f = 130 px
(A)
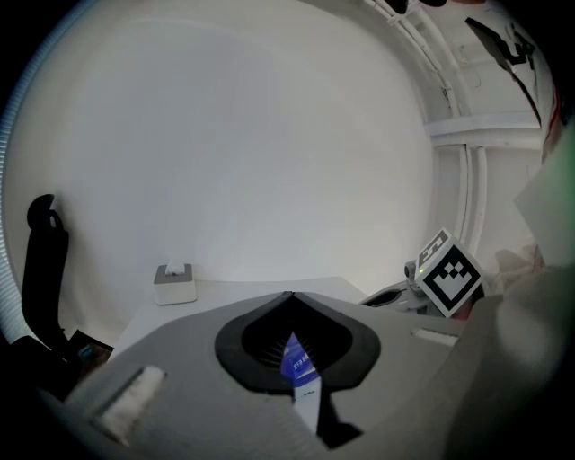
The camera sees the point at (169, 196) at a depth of 0.338 metres.
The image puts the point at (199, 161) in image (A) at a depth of 0.351 metres.
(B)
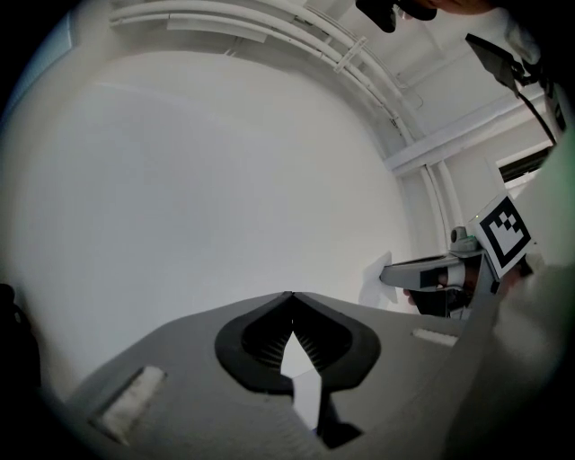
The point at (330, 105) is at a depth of 0.866 metres.
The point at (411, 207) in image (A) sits 0.767 metres from the camera.
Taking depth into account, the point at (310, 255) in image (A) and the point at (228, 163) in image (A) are 0.456 metres apart.
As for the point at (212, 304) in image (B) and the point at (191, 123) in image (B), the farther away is the point at (191, 123) in image (B).
